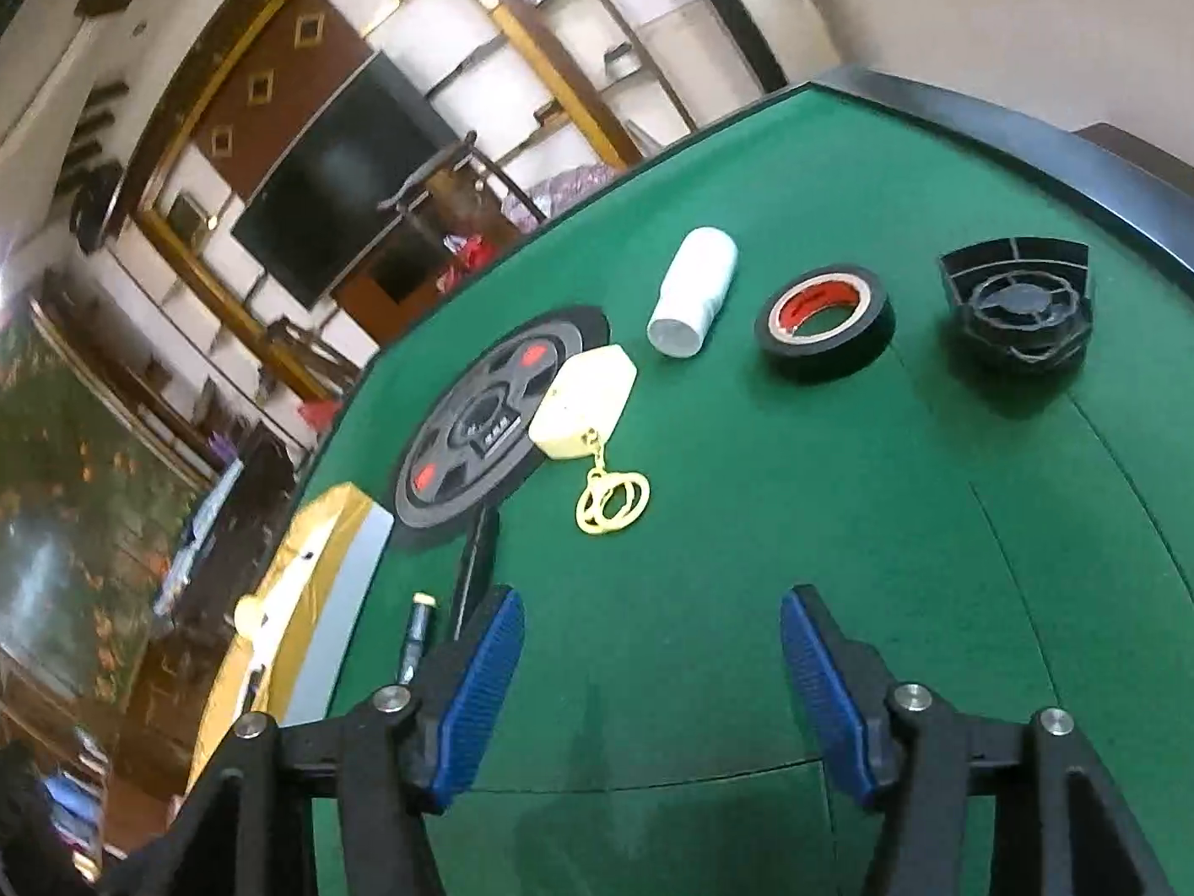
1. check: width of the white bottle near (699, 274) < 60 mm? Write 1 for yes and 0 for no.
1
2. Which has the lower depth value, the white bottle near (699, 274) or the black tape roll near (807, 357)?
the black tape roll
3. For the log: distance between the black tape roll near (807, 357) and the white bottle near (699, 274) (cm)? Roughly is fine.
9 cm
